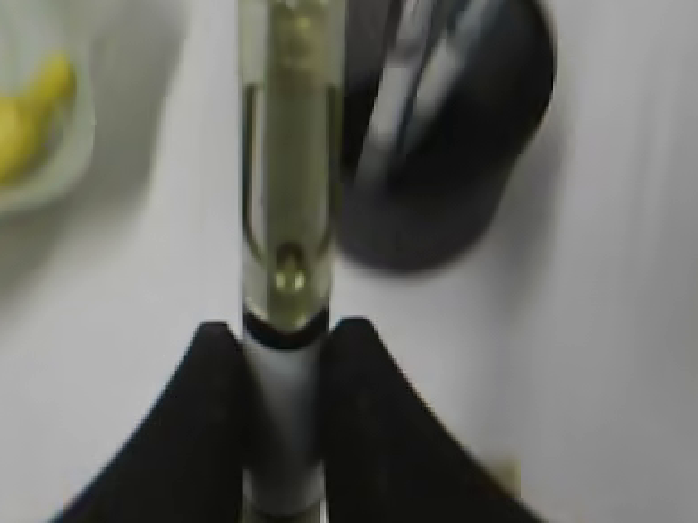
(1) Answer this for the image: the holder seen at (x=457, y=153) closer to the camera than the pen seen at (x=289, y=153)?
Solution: No
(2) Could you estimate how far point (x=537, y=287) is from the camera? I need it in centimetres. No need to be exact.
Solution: I'd estimate 35 centimetres.
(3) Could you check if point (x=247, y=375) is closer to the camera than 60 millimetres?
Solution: No
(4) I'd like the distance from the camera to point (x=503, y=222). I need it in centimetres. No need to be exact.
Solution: Depth: 36 centimetres.
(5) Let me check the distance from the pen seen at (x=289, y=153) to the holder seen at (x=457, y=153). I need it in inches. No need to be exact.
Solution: approx 8 inches
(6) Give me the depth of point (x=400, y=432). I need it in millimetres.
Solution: I'd say 91 millimetres.
